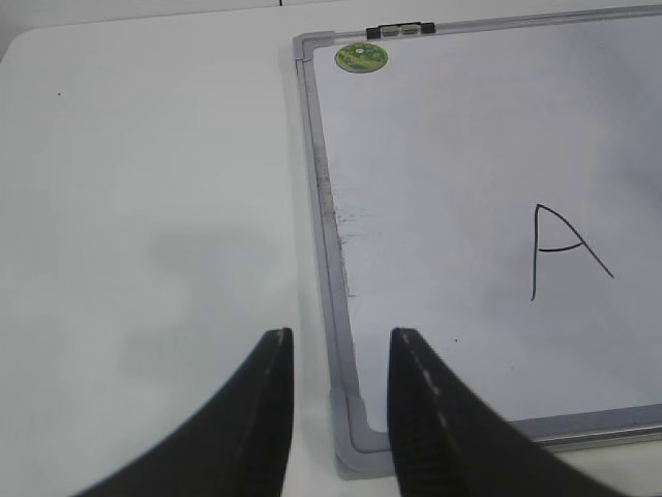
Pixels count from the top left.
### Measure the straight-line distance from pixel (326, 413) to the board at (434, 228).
163 mm or so.

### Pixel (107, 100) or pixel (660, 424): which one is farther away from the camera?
The more distant is pixel (107, 100).

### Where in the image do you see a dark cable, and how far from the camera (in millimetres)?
I can't find the dark cable in this picture.

